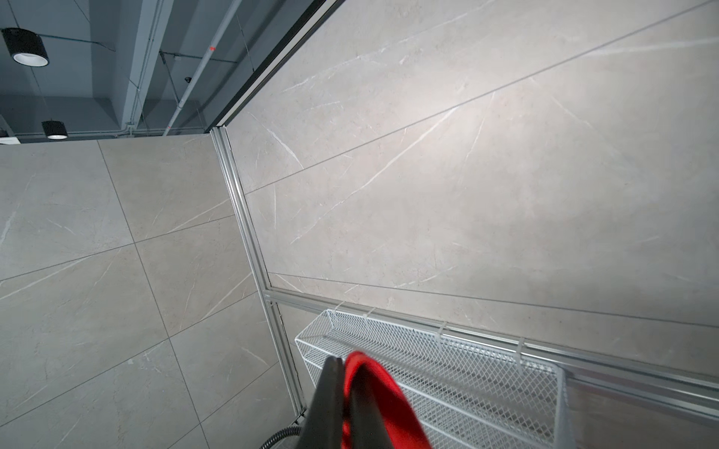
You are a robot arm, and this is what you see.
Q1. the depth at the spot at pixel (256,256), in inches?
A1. 33.1

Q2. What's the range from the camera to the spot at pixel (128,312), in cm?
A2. 62.9

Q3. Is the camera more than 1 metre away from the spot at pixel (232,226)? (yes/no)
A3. no

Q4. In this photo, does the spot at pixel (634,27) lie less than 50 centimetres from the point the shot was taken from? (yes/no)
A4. yes

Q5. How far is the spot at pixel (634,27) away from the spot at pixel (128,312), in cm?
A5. 95.7

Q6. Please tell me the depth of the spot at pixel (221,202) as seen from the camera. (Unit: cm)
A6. 79.9

